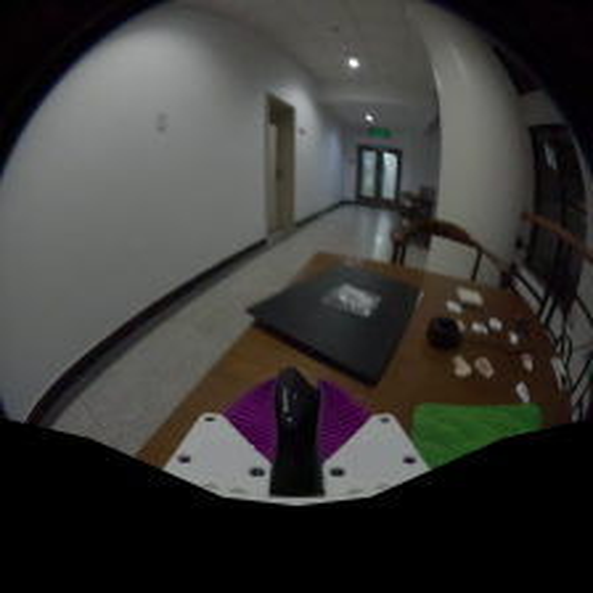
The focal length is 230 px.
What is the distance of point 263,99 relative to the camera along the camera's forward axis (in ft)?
7.783

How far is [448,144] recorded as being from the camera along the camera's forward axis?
4.519 ft
